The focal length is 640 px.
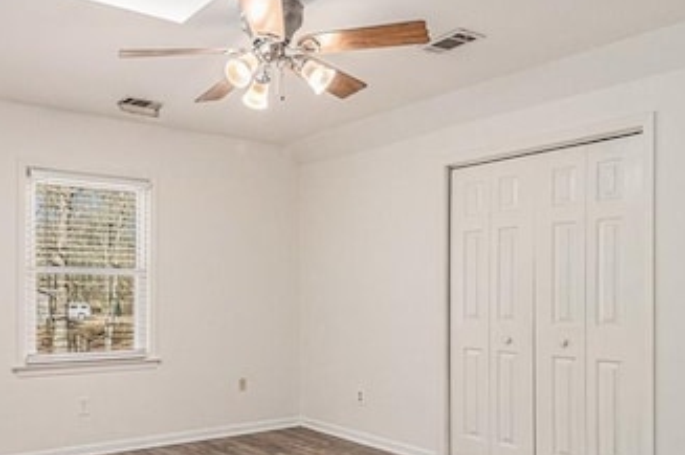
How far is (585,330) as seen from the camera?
423cm

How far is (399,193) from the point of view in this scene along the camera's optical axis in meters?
5.31

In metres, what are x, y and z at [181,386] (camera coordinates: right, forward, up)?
(-1.36, 5.15, -1.34)

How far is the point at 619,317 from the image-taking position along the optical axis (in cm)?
409

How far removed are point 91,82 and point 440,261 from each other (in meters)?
2.79

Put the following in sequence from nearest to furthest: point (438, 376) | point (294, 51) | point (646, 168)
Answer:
1. point (294, 51)
2. point (646, 168)
3. point (438, 376)

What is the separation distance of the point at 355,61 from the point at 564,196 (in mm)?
1598

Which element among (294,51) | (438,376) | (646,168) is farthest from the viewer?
(438,376)

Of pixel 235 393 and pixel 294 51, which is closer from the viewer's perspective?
pixel 294 51

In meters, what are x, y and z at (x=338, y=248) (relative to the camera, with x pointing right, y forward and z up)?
(-0.07, 5.78, -0.20)

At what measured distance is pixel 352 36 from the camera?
2879 millimetres

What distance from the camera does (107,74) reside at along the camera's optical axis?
12.8ft

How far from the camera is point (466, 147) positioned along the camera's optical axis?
4877 millimetres

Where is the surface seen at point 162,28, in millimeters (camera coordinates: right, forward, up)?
(-935, 3270, 1019)

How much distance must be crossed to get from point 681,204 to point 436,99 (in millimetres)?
1636

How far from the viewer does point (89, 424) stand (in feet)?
14.9

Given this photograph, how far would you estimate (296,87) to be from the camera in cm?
443

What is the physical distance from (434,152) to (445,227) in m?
0.58

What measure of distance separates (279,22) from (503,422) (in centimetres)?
314

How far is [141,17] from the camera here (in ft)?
10.3

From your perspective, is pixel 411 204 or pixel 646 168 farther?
pixel 411 204

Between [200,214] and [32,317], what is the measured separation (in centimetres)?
168

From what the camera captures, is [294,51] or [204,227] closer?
[294,51]
